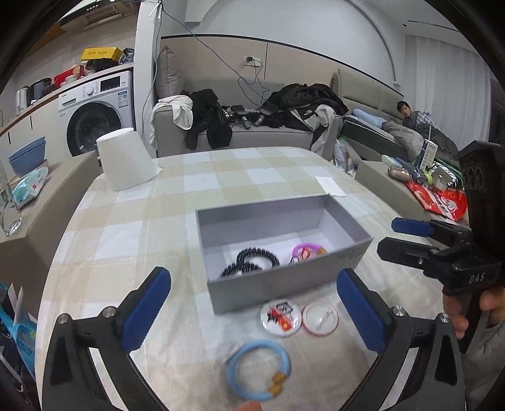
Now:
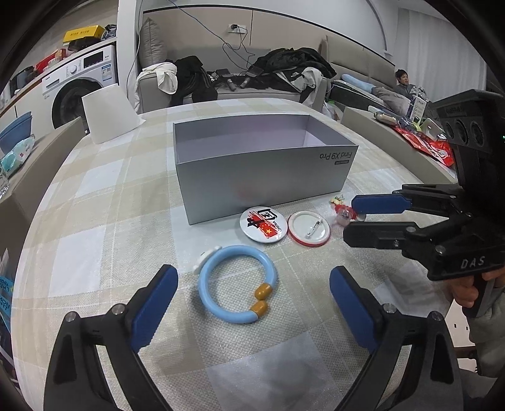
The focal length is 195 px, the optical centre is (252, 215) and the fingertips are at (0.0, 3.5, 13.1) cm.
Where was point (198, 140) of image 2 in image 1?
[221, 223]
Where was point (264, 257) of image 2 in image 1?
[281, 349]
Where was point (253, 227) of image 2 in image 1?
[272, 322]
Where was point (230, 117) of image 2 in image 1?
[253, 204]
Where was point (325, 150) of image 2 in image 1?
[342, 251]
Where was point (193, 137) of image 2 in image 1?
[216, 221]
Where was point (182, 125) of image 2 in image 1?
[206, 212]
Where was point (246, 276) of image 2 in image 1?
[265, 363]
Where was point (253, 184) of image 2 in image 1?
[274, 284]
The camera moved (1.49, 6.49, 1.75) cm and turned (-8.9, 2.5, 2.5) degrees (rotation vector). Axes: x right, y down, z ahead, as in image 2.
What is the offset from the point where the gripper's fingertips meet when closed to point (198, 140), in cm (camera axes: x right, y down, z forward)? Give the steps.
In image 1: (221, 223)
Lens distortion: too large to triangulate
Depth ≈ 21.0 cm
Right of the camera ≈ -6.4 cm
Down from the camera ≈ -8.9 cm
Offset = (right, down, depth) − fingertips = (-6.4, -8.9, 21.0) − (0.0, 3.5, 13.1) = (-6.4, -12.4, 7.9) cm
Between the fingers? no
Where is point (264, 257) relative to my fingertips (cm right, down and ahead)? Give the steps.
In image 1: (281, 349)
Lens distortion: too large to triangulate
Depth ≈ 14.4 cm
Right of the camera = (x − centre x) × depth / focal length = (264 − 252) × 14.4 / 195 = 0.9 cm
Down from the camera = (y − centre y) × depth / focal length = (257 − 215) × 14.4 / 195 = 3.1 cm
Offset = (right, down, depth) − fingertips = (0.9, 3.1, 14.4) − (0.0, 3.5, 13.1) = (0.9, -0.4, 1.3) cm
Between the fingers? maybe
